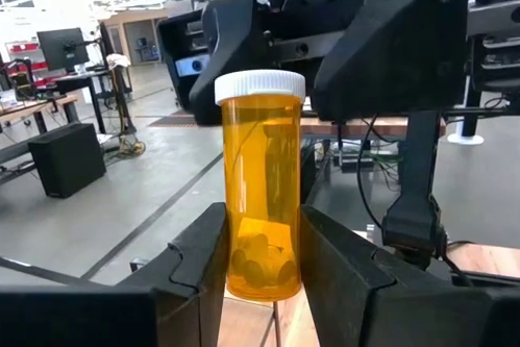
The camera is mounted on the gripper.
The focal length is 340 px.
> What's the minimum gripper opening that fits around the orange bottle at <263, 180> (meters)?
Around 0.021 meters across.
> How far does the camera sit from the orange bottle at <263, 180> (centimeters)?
Roughly 9.3 centimeters from the viewpoint.
